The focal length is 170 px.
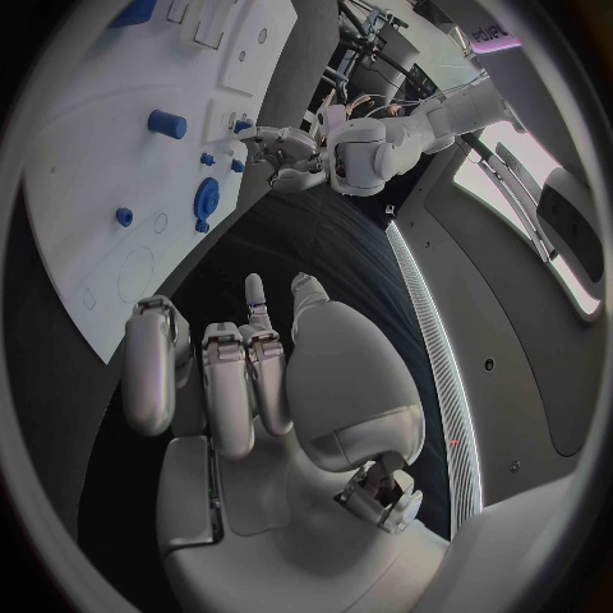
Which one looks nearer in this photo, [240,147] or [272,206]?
[240,147]

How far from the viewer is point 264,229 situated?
3.532 ft

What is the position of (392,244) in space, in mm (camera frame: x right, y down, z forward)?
(1567, -849, 2655)

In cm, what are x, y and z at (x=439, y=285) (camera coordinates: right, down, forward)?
(151.3, -18.1, 152.4)

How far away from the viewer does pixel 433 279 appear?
1.637 meters

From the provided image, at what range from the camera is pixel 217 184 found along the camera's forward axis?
24.0 cm

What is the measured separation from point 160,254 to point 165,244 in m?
0.014

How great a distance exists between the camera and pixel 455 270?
1371 mm

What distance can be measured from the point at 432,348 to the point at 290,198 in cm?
176.4

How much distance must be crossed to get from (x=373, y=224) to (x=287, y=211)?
2.091 meters

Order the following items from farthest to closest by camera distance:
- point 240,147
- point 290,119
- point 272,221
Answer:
point 272,221 > point 290,119 > point 240,147

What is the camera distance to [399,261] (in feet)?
7.599

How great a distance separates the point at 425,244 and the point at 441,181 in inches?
36.94

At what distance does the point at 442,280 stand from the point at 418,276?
350 millimetres

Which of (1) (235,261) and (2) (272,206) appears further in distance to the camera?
(2) (272,206)

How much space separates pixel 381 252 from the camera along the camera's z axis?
2.121 metres

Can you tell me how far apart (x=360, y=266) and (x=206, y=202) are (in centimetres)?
150.3

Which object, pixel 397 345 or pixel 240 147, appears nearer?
pixel 240 147

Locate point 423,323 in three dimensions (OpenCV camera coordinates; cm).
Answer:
(127.1, 14.8, 153.4)

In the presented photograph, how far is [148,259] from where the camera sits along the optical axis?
0.169 m

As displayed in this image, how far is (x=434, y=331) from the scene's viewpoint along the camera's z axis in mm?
1364

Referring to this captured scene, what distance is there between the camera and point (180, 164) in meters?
0.155

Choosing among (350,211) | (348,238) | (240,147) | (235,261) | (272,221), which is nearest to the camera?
(240,147)
